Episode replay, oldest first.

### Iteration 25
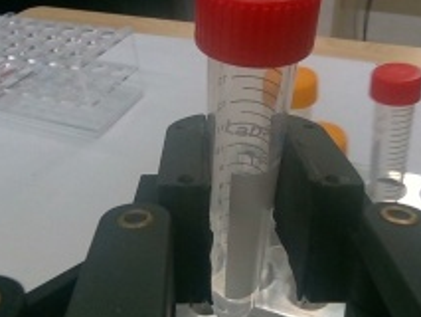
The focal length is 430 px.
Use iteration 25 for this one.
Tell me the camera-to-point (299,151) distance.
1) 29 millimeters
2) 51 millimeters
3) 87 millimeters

3) 87 millimeters

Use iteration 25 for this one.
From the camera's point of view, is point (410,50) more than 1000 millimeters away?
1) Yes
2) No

2) No


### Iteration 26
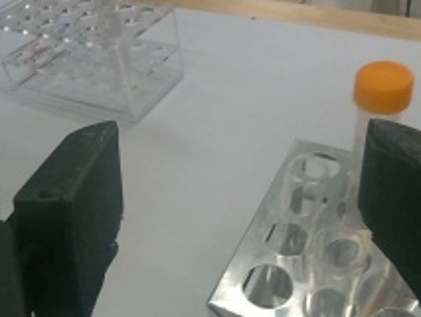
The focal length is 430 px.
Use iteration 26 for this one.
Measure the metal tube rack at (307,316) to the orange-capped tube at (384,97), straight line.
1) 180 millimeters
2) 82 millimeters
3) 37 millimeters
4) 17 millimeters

2) 82 millimeters

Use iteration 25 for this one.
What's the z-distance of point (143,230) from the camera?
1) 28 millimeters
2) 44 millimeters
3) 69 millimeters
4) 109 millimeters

3) 69 millimeters

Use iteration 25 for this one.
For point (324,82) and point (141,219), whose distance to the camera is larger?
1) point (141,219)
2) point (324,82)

2) point (324,82)

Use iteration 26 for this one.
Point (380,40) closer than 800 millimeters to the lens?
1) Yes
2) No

1) Yes

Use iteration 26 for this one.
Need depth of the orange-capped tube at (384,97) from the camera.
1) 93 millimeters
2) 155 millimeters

2) 155 millimeters

